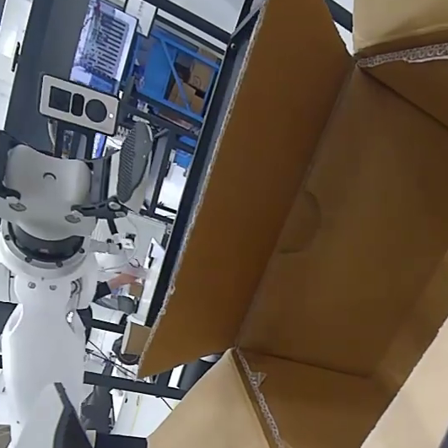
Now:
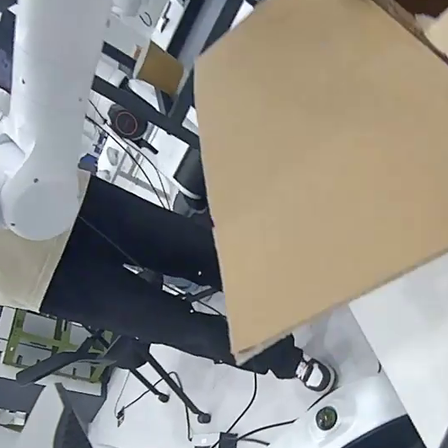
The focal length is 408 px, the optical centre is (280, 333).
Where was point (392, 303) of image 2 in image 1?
out of view
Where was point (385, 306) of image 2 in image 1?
out of view
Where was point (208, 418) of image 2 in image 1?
out of view
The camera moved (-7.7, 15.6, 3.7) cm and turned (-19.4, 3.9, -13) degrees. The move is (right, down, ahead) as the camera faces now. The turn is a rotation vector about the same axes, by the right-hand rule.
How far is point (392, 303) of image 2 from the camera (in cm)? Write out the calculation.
Match in image 1: out of view, so can't triangulate
Depth ~ 36.4 cm
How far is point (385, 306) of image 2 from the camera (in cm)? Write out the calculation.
Match in image 1: out of view, so can't triangulate
Depth ~ 36.9 cm
